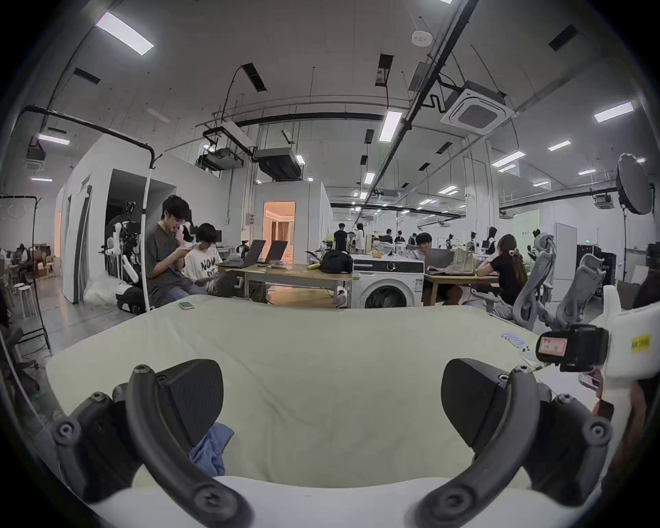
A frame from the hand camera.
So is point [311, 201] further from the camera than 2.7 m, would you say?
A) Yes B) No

A

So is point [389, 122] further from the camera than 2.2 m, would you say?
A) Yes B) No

A

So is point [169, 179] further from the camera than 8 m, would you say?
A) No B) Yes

A

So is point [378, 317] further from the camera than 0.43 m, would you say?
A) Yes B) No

A

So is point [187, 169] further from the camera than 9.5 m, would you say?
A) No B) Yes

A

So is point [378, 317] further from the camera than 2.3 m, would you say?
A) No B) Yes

A

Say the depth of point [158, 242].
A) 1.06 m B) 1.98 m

A

